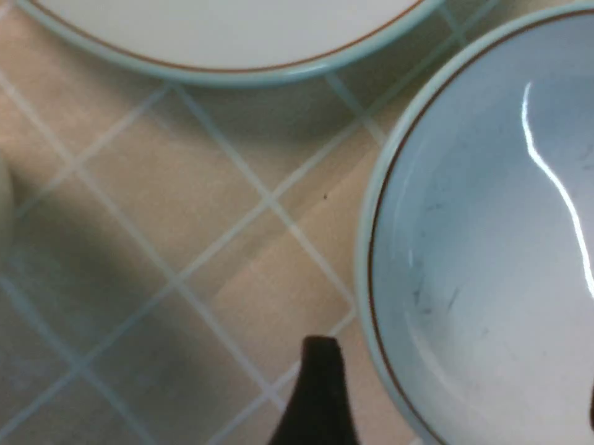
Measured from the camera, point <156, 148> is 6.9 inches away.
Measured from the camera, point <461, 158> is 7.0 inches away.
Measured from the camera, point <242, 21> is 6.5 inches away.
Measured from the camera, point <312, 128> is 7.1 inches away.
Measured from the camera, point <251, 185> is 7.1 inches away.
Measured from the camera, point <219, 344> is 7.2 inches away.
